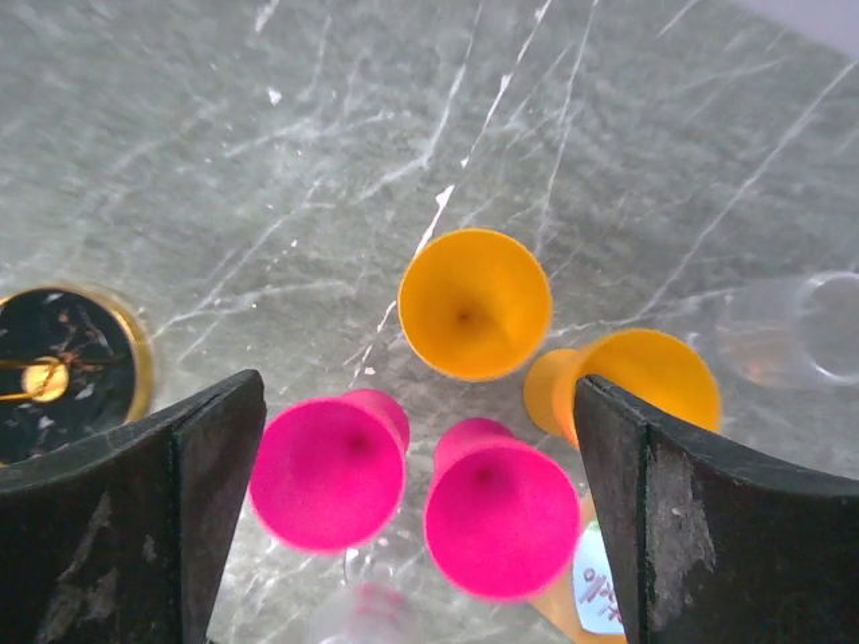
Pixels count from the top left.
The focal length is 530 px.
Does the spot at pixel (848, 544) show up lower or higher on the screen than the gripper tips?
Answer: Lower.
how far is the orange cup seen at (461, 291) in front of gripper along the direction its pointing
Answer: Approx. 14.8 cm.
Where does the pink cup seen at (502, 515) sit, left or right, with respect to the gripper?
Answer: Right.
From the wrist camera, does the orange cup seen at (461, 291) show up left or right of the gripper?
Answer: Right.
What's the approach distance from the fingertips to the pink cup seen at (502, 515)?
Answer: Approx. 4.0 cm.
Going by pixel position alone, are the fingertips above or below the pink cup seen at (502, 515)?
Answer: Above.
